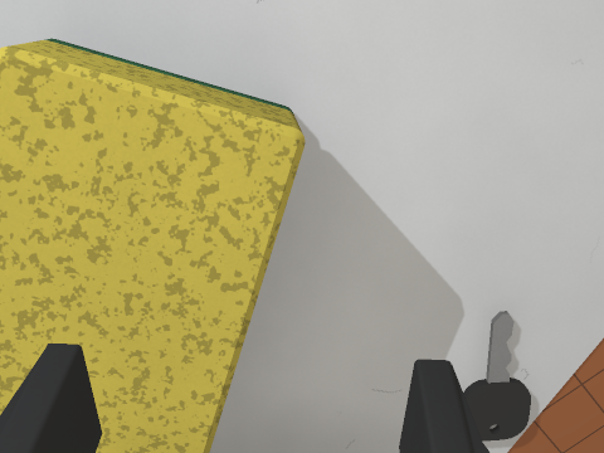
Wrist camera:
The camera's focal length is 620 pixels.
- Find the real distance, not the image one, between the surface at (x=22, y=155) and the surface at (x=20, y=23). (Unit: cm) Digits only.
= 5
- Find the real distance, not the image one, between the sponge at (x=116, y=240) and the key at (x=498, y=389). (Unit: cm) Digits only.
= 14
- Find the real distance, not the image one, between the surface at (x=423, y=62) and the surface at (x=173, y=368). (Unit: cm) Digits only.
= 11
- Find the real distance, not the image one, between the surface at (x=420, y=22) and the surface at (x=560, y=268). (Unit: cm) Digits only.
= 9
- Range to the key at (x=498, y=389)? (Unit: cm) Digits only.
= 21
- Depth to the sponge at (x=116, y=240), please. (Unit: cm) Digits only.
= 15
